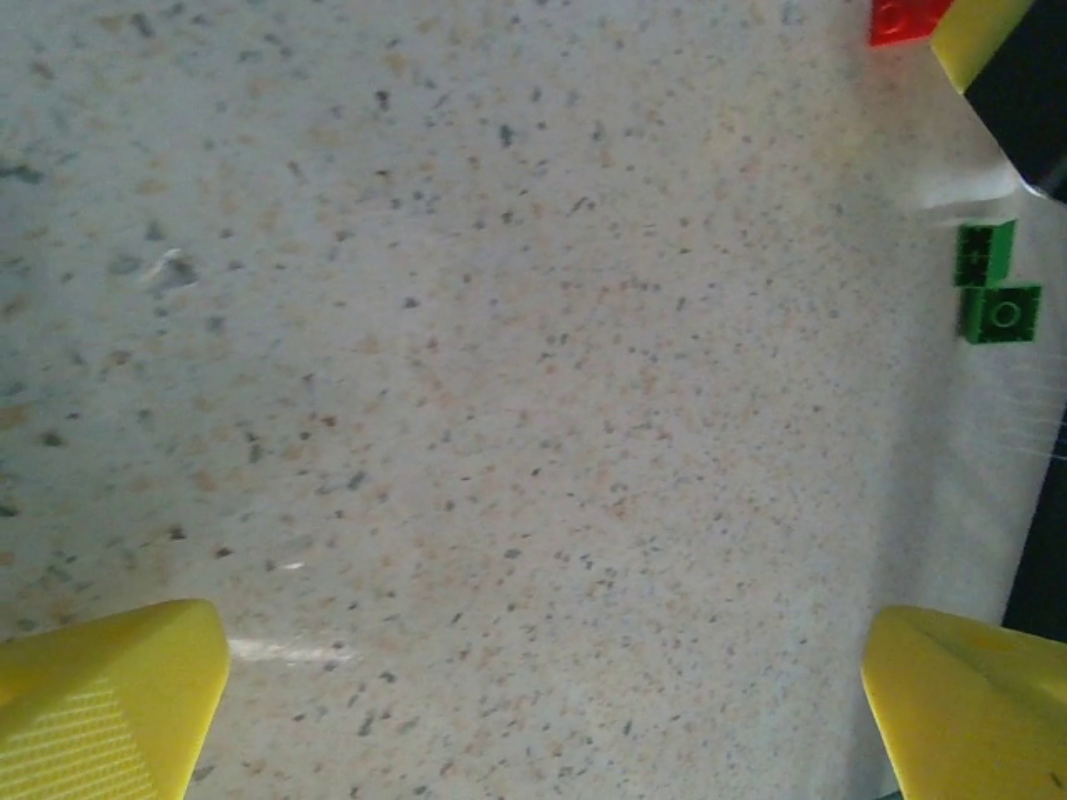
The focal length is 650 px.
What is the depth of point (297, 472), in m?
0.114
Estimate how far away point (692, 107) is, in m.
0.168
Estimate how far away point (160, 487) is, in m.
0.099
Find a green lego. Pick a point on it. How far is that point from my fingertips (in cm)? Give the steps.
Where the fingertips would meet: at (542, 637), depth ≈ 9.3 cm
Green lego: at (984, 245), depth ≈ 32.4 cm
Ahead = object depth - fingertip depth = 32.4 - 9.3 = 23.1 cm
Right of the fingertips ≈ 22.6 cm
Down from the fingertips ≈ -11.2 cm
Total distance = √(ahead² + right² + down²) = √(23.1² + 22.6² + (-11.2)²) = 34.2 cm
